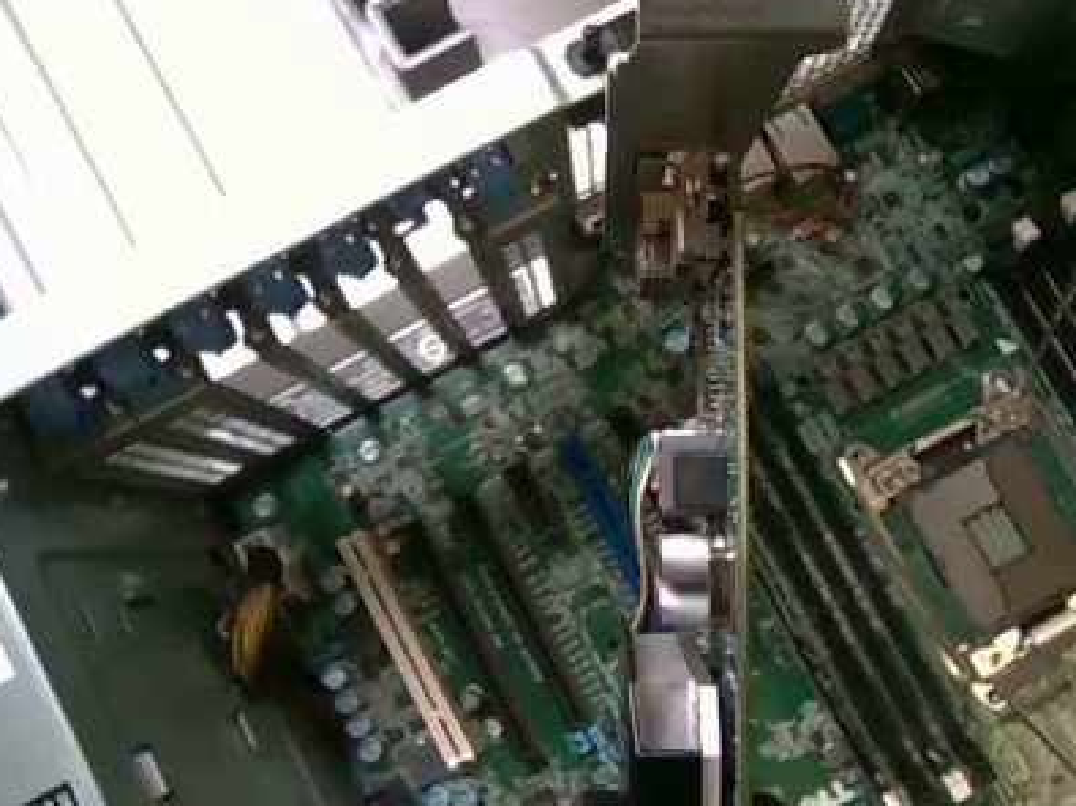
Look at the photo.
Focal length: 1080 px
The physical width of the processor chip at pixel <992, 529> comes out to 4.7 centimeters.
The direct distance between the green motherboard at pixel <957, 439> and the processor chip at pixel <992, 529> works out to 3.3 centimeters.
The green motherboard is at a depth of 37.7 centimeters.
